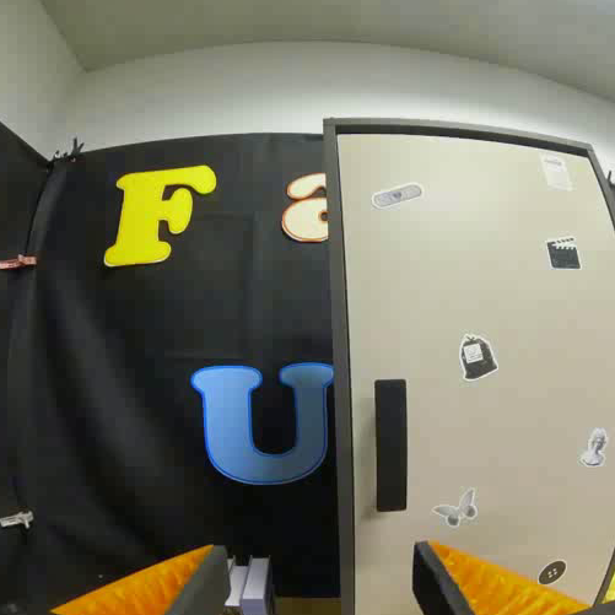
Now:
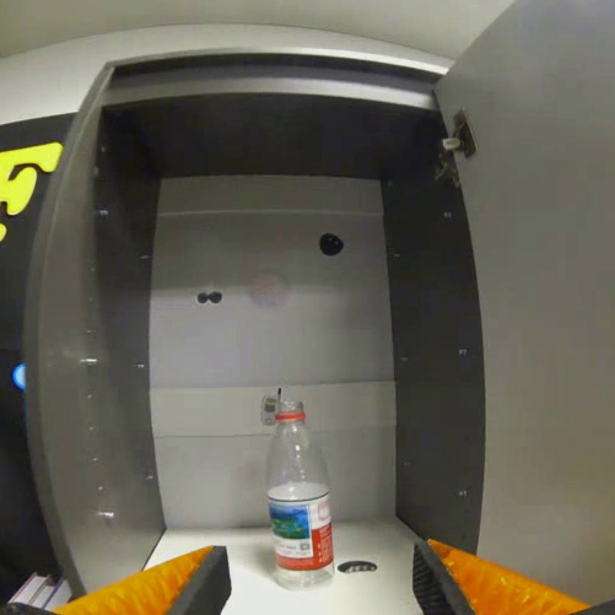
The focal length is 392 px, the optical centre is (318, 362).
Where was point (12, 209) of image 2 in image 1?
[174, 228]
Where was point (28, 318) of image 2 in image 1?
[341, 340]
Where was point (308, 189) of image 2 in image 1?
hidden
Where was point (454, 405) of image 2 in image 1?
hidden
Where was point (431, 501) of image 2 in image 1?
hidden
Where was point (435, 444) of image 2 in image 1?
hidden
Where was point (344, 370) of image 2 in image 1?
hidden
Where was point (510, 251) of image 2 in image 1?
out of view
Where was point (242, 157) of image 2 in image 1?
hidden
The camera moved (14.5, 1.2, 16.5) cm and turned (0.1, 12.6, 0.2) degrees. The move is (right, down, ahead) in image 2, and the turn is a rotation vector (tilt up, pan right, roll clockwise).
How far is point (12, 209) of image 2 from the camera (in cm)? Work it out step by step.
In image 1: (174, 228)
Lens distortion: too large to triangulate
Estimated depth ≈ 61.1 cm
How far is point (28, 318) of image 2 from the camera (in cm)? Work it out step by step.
In image 1: (341, 340)
Lens distortion: too large to triangulate
Estimated depth ≈ 22.6 cm
